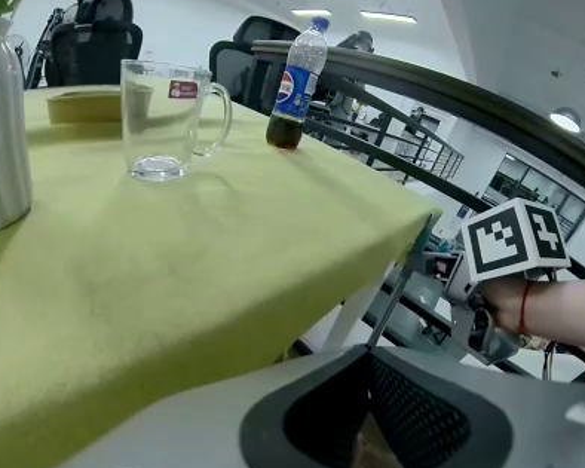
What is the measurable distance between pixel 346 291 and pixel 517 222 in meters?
0.161

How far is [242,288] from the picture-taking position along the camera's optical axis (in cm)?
12.6

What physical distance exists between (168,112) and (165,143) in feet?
0.090

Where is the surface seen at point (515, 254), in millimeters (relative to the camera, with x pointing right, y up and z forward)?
(176, -18, 121)

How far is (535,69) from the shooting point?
62.49 inches

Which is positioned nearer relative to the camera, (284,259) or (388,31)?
(284,259)

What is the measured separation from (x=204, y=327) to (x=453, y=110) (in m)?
0.573

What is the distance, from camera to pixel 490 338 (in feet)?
0.509

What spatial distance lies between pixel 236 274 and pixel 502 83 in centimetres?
520.6

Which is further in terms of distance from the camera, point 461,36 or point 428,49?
point 428,49

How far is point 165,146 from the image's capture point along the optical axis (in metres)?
0.188

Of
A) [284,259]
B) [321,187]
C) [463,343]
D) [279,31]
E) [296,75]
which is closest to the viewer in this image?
[284,259]

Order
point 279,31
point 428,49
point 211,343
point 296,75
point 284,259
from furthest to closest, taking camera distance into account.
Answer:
point 428,49 > point 279,31 > point 296,75 > point 284,259 > point 211,343

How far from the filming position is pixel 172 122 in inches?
6.95

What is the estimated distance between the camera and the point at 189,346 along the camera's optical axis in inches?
3.82

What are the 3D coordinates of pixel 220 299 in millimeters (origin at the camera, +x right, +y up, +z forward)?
(-38, -33, 117)

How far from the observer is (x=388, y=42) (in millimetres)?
3466

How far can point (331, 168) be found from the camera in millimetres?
367

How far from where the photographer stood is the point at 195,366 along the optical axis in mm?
99

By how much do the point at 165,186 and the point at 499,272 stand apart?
0.988ft

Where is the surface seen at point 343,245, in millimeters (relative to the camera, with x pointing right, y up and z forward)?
(42, -10, 182)

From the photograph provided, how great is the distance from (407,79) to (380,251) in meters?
0.477

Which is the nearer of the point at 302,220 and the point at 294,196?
the point at 302,220
